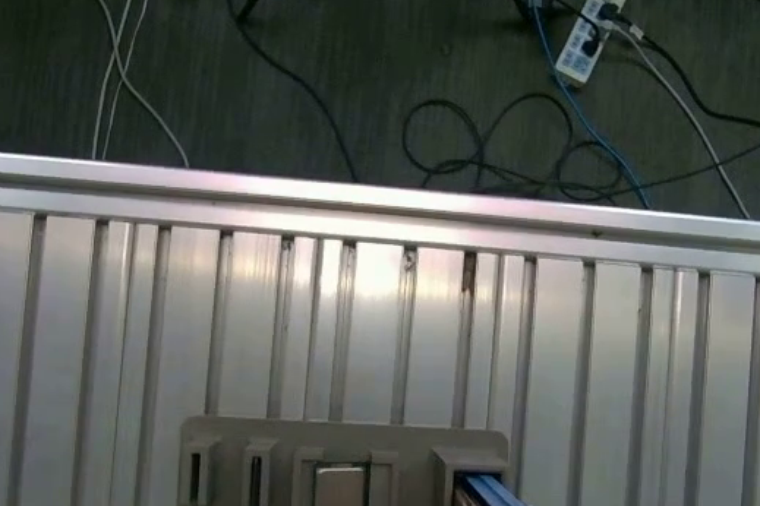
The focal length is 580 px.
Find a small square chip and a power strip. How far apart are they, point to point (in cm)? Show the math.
Small square chip: at (341, 489), depth ≈ 35.8 cm
Power strip: at (589, 31), depth ≈ 123.8 cm
Offset across the image ≈ 88.7 cm
Depth offset = 123.8 - 35.8 = 88.0 cm
Straight-line distance = √(offset across the image² + depth offset²) = √(88.7² + 88.0²) = 124.9 cm
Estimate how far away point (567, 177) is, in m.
1.253
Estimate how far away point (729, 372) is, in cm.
38.9
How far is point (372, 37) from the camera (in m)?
1.242
